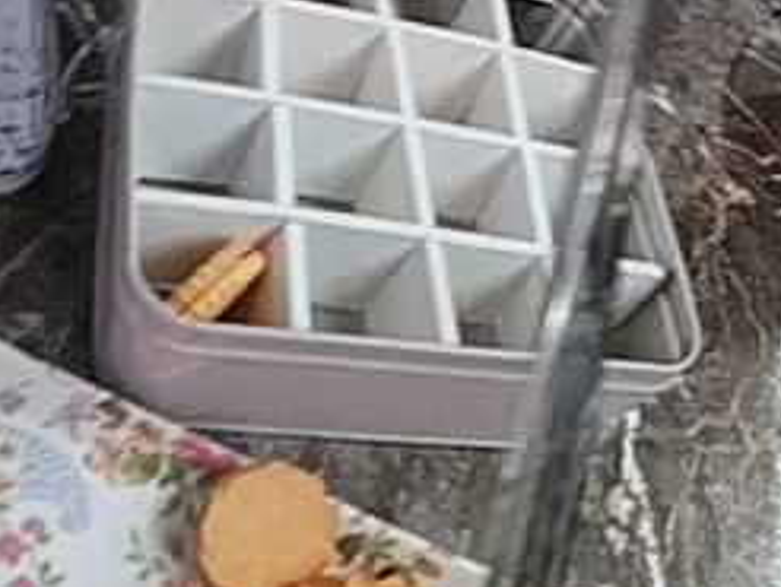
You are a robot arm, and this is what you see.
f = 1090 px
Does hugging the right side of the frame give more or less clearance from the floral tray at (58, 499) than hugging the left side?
More
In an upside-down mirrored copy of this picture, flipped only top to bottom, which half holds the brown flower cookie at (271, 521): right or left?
Left
